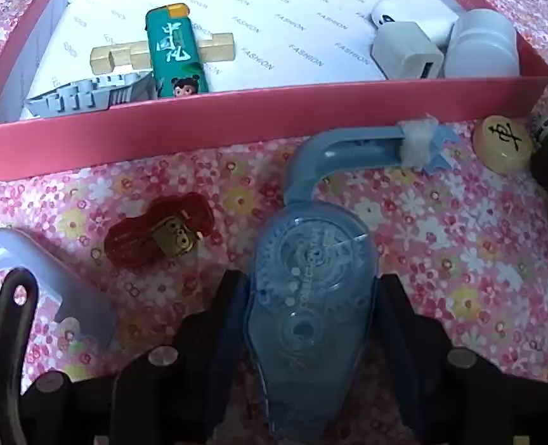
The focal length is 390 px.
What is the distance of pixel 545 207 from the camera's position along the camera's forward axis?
149mm

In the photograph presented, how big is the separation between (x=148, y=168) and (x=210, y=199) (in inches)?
1.21

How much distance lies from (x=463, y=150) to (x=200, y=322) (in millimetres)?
140

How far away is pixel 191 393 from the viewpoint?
76 millimetres

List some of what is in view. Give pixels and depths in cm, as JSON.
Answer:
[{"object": "red toy", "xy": [160, 236], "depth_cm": 12.6}, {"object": "white charger", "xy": [407, 55], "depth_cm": 16.5}, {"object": "pale blue cap", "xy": [51, 271], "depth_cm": 11.2}, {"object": "blue tape dispenser", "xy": [309, 290], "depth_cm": 11.6}, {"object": "pink tray", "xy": [198, 131], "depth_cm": 14.6}, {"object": "green lighter", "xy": [176, 52], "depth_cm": 16.0}]

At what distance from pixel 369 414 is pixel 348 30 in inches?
7.96

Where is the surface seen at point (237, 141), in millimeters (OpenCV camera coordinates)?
(-15, -33, 157)

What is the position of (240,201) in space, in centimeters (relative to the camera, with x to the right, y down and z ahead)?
(-1.3, -0.8, 14.5)

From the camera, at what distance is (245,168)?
15.4cm

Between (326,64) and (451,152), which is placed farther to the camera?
(326,64)

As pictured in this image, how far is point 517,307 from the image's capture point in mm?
125

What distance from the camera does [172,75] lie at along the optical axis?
0.16 m

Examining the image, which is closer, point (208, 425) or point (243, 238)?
point (208, 425)

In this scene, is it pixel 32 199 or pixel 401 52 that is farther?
pixel 401 52

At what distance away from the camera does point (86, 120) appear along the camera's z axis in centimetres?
12.7

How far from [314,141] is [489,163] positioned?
0.286 feet

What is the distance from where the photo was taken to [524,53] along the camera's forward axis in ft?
0.55

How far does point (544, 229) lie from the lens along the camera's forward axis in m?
0.14
